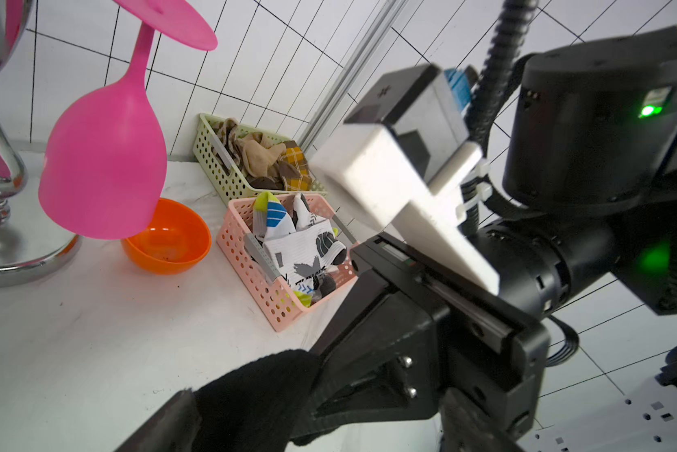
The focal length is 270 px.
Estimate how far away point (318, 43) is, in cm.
61.4
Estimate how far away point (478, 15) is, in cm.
57.3
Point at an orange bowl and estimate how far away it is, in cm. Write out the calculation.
Location: (170, 250)
Endpoints: (143, 269), (196, 213)
Span in the image = √((196 − 143)² + (269 − 213)²) = 77 px
Physical span ≈ 10.9 cm
Depth = focal length × physical span / span in the image = 270 × 10.9 / 77 = 38.2 cm
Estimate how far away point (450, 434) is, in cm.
7.9
